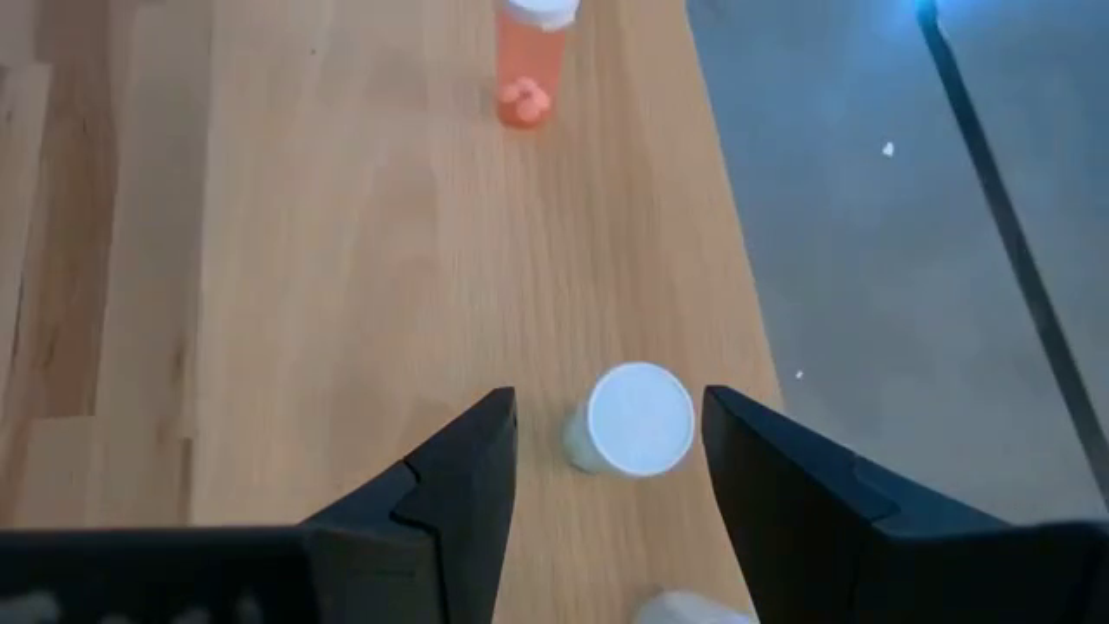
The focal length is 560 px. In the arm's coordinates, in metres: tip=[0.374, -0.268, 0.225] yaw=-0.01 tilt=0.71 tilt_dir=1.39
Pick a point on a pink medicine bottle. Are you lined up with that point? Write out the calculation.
Pink medicine bottle: pixel (538, 59)
Where the gripper would land if lowered vertically: (564, 449)
Gap right in the image ≈ -0.014 m
Gap up in the image ≈ 0.127 m
Image right, in the arm's axes = (cos(yaw), sin(yaw)) = (cos(-0.01), sin(-0.01)) = (1.000, -0.010)
Image up, in the arm's axes = (-sin(yaw), cos(yaw)) = (0.010, 1.000)
Move = gap right × image right + gap up × image up = -0.014 × (1.000, -0.010) + 0.127 × (0.010, 1.000) = (-0.013, 0.127) m
Goal = tip + move = (0.374, -0.268) + (-0.013, 0.127) = (0.361, -0.141) m
Length of the move = √((-0.013)² + 0.127²) = 0.128 m
Lined up (within 0.02 m)? 0.128 ≥ 0.02, so no
